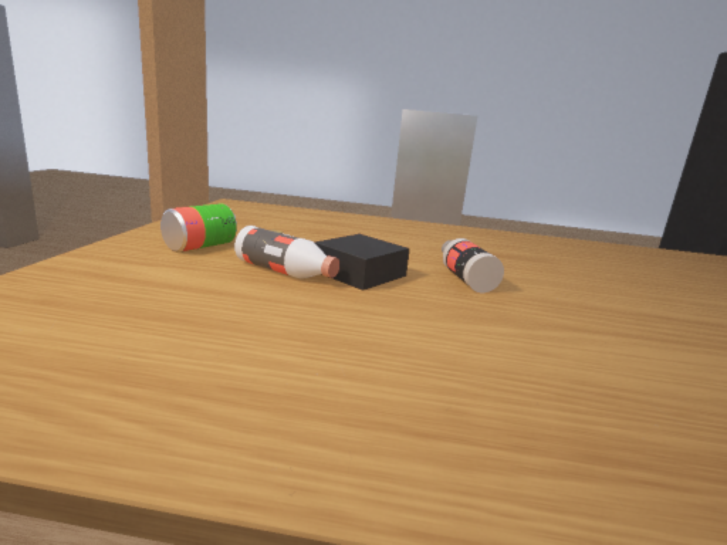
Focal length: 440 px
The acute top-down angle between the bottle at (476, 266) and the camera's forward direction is 14 deg.
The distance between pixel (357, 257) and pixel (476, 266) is 7 inches.
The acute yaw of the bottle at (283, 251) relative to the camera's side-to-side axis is 31 deg.
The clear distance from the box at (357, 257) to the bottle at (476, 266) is 3 inches.
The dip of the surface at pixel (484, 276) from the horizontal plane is 90 deg.
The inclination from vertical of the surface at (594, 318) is 90 deg.
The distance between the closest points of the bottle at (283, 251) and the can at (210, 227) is 3 inches.
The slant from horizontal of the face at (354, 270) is 90 deg.
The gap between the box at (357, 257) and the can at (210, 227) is 7 inches.
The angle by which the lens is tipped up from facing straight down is 71 deg.
